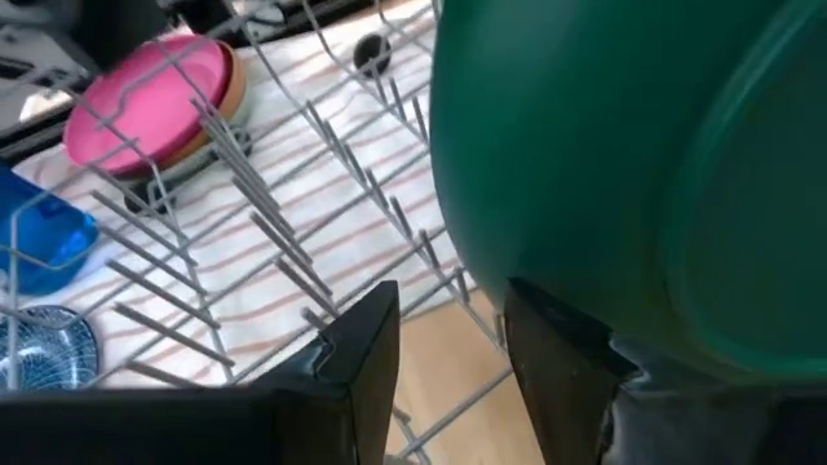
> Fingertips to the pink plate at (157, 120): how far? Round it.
About 43 centimeters.
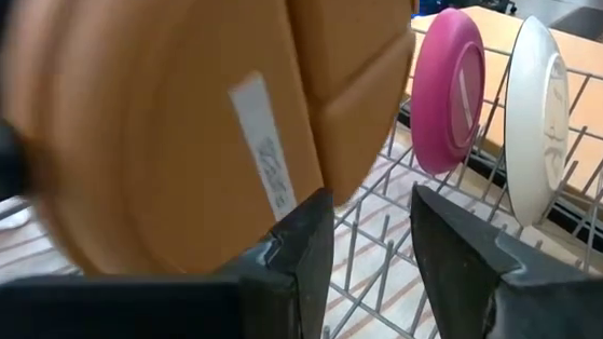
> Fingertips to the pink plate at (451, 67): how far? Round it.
About 27 centimeters.
